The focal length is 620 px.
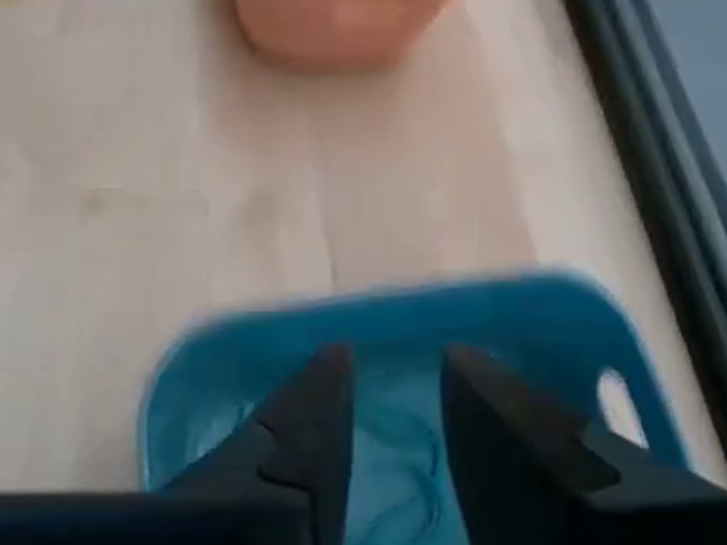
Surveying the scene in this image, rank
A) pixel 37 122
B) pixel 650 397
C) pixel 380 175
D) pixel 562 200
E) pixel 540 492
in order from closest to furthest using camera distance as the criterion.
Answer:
pixel 540 492
pixel 650 397
pixel 37 122
pixel 380 175
pixel 562 200

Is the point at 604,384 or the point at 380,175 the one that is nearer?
the point at 604,384

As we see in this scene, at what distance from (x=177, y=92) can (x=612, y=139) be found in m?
0.218

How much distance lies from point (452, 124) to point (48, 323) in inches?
7.69

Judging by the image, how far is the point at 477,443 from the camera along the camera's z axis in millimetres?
86

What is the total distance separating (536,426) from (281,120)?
0.712 feet

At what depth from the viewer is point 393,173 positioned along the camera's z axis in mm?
273

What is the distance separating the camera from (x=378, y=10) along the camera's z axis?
250mm

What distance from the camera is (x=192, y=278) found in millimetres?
227

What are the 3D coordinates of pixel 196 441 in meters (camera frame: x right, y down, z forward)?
(-0.046, 0.046, 0.168)

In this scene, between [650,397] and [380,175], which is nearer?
[650,397]

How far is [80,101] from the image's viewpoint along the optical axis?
242mm

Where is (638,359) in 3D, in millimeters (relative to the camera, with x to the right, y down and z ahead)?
(87, 27, 197)

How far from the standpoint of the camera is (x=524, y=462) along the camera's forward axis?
7.1 cm

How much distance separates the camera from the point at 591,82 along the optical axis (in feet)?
1.101

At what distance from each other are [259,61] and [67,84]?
0.082 meters

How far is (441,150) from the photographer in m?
0.286

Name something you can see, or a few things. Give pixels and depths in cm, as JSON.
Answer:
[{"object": "blue basket", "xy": [566, 323], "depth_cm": 20.9}]
